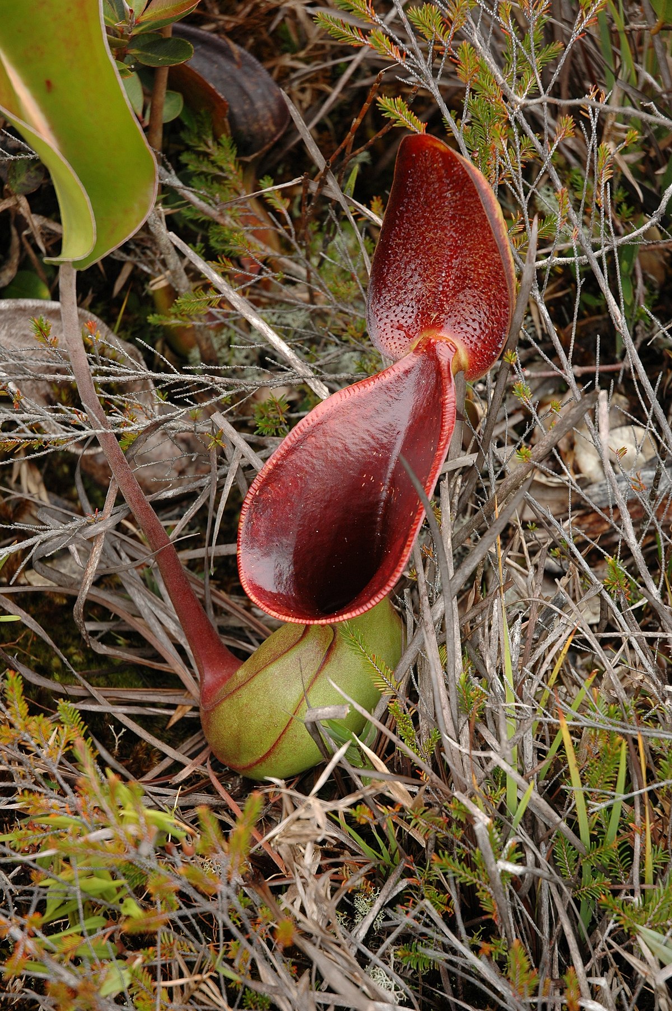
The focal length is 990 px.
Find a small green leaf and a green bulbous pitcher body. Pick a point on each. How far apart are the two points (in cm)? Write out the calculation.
Small green leaf: pixel (160, 50), depth ≈ 35.2 cm
Green bulbous pitcher body: pixel (296, 686), depth ≈ 32.5 cm
Gap across the image ≈ 22.7 cm
Depth gap = 35.2 - 32.5 = 2.7 cm
Straight-line distance = √(gap across the image² + depth gap²) = √(22.7² + 2.7²) = 22.9 cm
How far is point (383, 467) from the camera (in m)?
0.330
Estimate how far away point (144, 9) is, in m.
0.337
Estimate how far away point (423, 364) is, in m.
0.320
